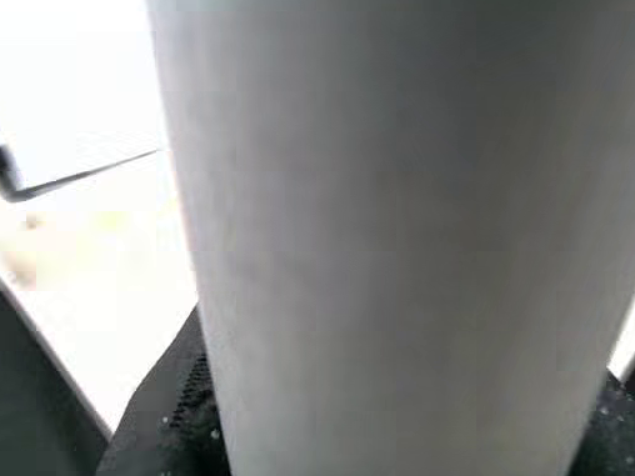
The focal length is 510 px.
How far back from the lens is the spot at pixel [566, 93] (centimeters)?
roughly 3.9 centimeters
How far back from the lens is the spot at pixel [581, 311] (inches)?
roughly 2.0 inches
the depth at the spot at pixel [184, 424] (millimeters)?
roughly 61 millimeters
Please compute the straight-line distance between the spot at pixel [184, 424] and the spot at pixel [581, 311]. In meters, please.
roughly 0.046 meters
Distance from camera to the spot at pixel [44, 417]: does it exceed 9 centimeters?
yes
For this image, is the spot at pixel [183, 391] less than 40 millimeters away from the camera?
no
